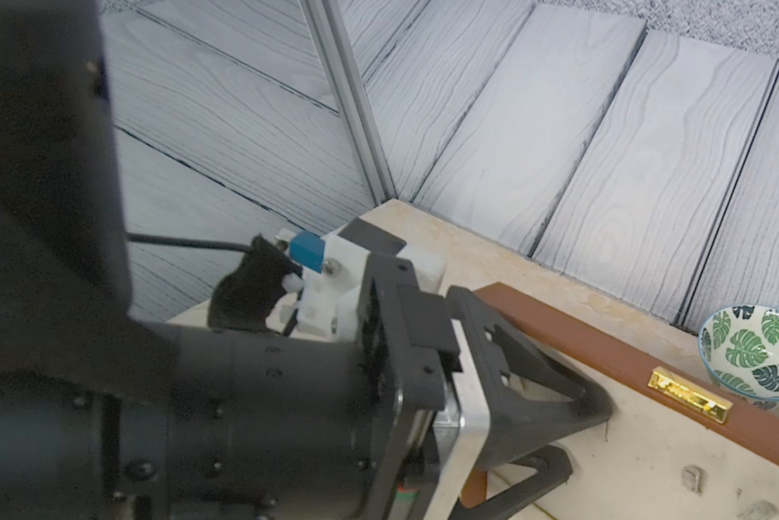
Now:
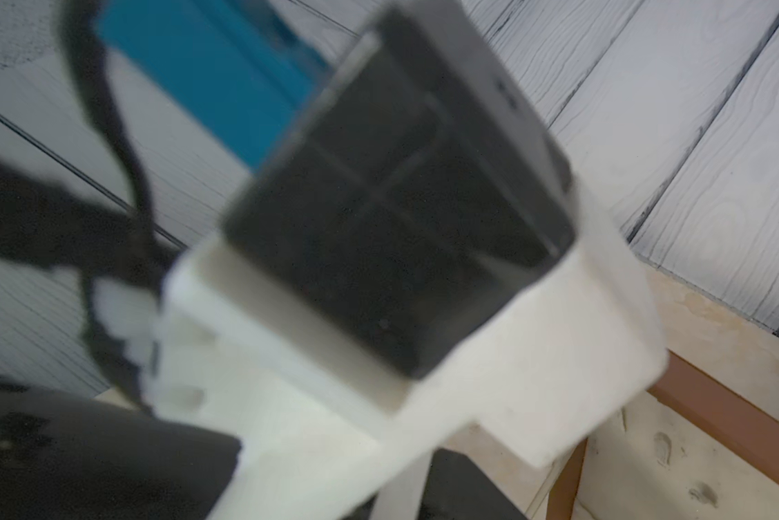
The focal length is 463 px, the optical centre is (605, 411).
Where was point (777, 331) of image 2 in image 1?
[673, 322]
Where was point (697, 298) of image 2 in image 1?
[597, 298]
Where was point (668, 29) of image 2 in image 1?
[544, 55]
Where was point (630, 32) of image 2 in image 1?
[510, 58]
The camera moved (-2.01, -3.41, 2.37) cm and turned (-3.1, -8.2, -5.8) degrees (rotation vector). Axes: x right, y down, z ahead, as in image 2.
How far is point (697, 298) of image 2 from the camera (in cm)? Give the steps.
In image 1: (597, 298)
Lens distortion: small
Without the rotation = (597, 298) rotated by (3.1, 8.2, 5.8) degrees = (677, 273)
Disparity in y = 273 - 298 = -25 px
Pixels from centre = 273 - 411 = -138 px
Depth = (focal length × move down - pixels from centre × move ahead) / disparity = (463 × (-3.41) - (-138) × 2.37) / (-25) = (-1578.83 - (-327.06)) / (-25) = -1251.77 / (-25) = 50.1 cm
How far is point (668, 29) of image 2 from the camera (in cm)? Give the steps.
In image 1: (544, 55)
Lens distortion: small, but non-square pixels can throw off triangulation
Estimated depth ≈ 45.4 cm
